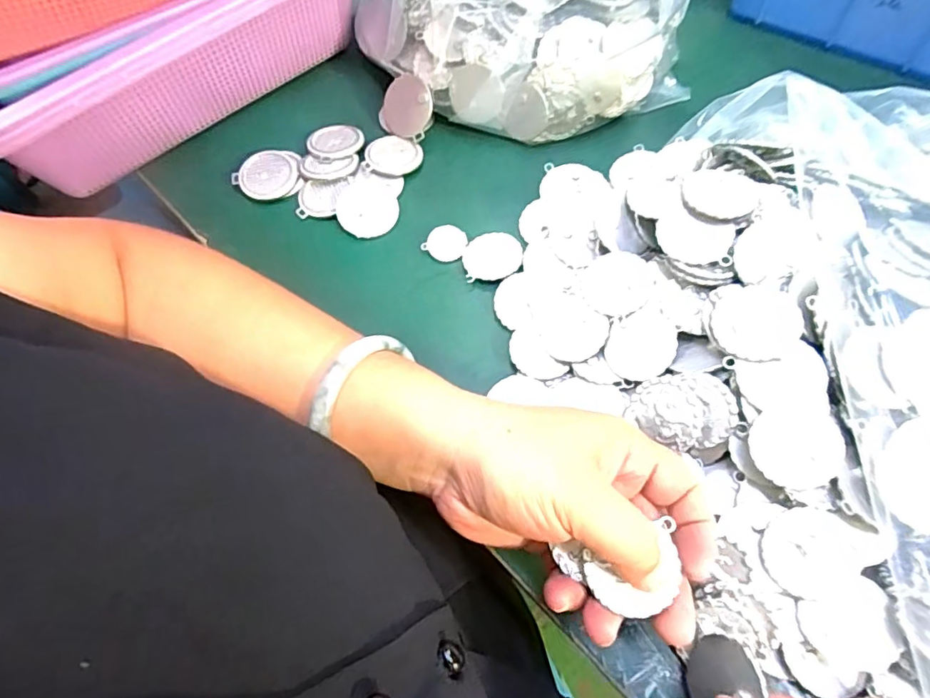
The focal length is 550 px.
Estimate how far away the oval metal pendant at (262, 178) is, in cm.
38.8
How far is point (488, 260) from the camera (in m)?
0.345
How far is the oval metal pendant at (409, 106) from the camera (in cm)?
39.6
